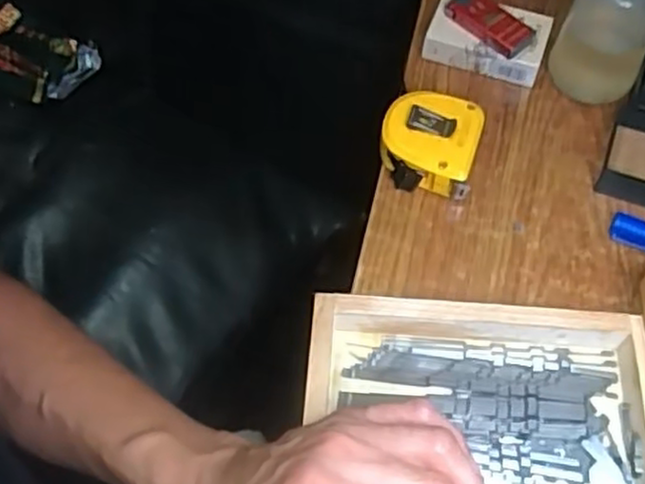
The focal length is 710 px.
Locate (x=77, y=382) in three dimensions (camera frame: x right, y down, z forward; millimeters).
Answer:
(-139, 80, 401)

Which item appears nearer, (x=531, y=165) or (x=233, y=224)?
(x=531, y=165)

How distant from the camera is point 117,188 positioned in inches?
36.89

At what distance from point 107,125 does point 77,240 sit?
19.1 centimetres

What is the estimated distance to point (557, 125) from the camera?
526 millimetres

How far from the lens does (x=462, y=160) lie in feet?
1.572

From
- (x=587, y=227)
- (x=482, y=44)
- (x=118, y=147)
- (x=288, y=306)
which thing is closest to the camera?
(x=587, y=227)

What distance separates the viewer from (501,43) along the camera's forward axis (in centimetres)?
53.2

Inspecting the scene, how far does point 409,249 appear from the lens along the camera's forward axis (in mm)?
475

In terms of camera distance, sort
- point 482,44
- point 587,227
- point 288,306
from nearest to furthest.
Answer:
1. point 587,227
2. point 482,44
3. point 288,306

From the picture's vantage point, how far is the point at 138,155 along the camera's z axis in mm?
984

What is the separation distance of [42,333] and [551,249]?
32.8cm

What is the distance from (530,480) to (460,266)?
144 mm

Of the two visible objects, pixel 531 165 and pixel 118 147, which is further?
pixel 118 147

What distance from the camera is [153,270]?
872mm

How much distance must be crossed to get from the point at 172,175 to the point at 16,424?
59.7cm

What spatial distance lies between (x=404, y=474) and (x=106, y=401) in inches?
7.01

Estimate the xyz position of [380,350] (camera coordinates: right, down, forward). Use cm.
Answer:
(3.5, 6.7, 43.2)

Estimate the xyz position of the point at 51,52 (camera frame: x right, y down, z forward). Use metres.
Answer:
(-0.401, -0.281, 1.057)

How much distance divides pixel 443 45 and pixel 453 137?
10.2 cm

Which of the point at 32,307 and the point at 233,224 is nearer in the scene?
the point at 32,307

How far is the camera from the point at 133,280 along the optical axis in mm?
869

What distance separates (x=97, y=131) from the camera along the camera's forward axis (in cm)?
99.6
